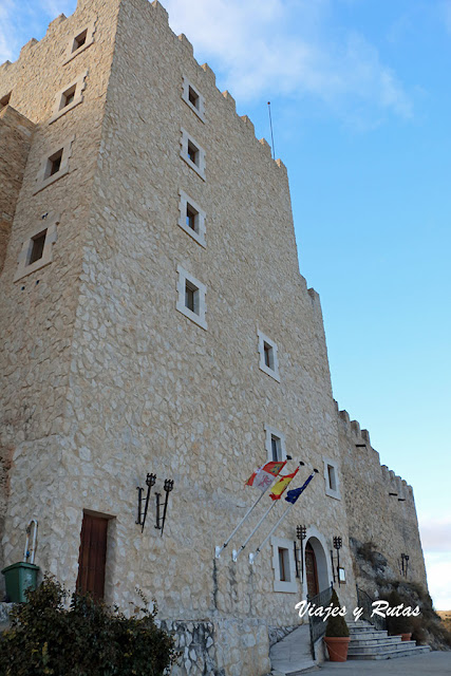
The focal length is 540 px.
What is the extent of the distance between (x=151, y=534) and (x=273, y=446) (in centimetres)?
550

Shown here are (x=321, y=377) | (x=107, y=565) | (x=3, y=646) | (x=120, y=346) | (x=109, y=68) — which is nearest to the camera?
(x=3, y=646)

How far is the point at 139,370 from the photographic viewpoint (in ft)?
32.1

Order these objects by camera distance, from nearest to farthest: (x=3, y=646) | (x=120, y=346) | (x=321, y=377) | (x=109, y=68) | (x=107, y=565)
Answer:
(x=3, y=646) → (x=107, y=565) → (x=120, y=346) → (x=109, y=68) → (x=321, y=377)

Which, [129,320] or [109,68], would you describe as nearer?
[129,320]

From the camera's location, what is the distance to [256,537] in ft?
38.6

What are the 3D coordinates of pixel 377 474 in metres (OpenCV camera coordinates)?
(6.52, 5.86, 23.20)

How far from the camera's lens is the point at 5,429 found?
883 cm

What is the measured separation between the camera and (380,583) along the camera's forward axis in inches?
739

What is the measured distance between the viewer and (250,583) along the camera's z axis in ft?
36.1

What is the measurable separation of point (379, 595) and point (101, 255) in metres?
15.2

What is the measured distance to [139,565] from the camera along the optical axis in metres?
8.46

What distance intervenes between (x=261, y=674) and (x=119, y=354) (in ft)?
18.8

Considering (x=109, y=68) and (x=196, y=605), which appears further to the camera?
(x=109, y=68)

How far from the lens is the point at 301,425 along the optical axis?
1548 centimetres

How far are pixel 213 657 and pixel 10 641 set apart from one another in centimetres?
370

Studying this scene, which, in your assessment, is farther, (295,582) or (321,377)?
(321,377)

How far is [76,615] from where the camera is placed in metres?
5.59

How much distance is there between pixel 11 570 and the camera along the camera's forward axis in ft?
23.1

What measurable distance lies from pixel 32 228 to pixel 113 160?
221 cm

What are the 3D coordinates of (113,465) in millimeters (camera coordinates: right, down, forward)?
(-1769, 2011, 8555)

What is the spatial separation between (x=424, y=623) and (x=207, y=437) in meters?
12.3

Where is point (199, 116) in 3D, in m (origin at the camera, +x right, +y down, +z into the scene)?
(-0.75, -6.30, 15.42)
